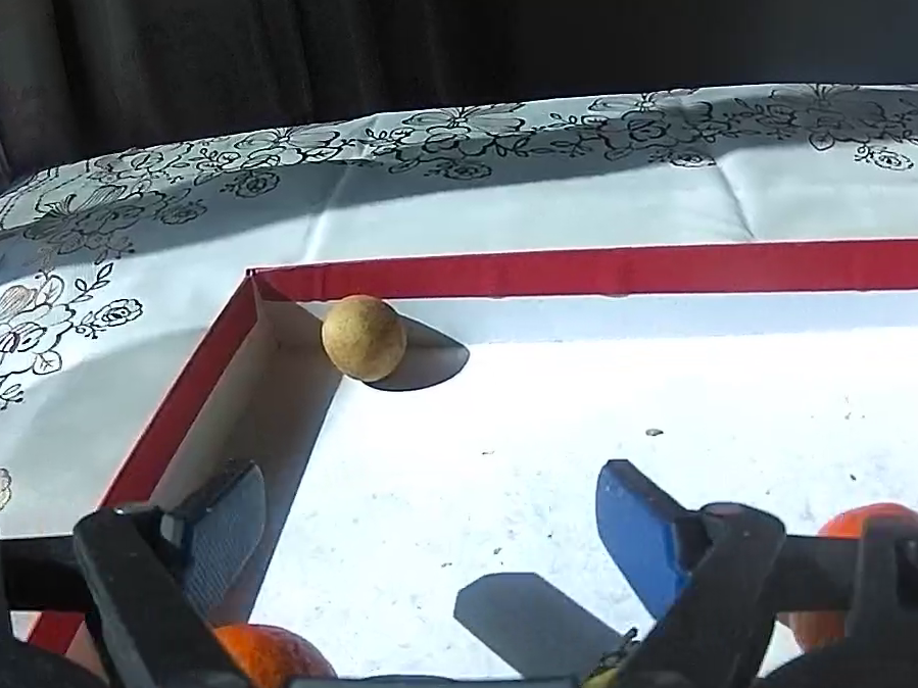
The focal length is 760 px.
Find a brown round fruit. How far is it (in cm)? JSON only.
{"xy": [364, 334], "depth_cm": 25.0}
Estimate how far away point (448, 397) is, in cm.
24.9
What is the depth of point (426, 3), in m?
1.02
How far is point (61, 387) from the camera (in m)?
0.29
